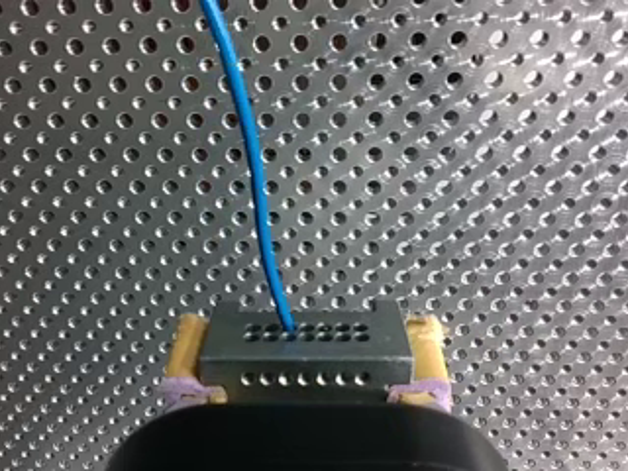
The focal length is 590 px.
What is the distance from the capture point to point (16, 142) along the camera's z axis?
342 mm

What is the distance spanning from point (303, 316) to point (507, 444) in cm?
36.5

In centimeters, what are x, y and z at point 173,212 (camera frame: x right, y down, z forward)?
(-8.6, -1.4, 36.0)

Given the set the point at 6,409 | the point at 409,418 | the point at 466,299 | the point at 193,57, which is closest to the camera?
the point at 409,418

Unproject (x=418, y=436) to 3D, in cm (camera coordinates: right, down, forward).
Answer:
(1.4, 2.6, 7.7)

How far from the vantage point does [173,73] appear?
1.046 feet

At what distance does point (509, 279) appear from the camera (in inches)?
14.41

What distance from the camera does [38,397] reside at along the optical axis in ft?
1.419

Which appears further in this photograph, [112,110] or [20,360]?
[20,360]

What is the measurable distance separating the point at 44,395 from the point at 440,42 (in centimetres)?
36.3

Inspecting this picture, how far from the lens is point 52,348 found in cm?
41.1

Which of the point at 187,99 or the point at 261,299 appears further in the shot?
the point at 261,299

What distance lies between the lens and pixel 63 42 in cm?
31.4

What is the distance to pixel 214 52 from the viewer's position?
1.025ft

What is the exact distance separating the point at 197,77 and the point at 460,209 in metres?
0.165

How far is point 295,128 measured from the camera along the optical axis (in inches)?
12.93

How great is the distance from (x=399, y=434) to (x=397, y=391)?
0.110ft

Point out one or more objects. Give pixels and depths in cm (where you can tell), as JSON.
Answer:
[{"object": "grey metal connector", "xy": [305, 354], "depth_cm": 11.0}, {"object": "thin blue cable", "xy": [250, 148]}]
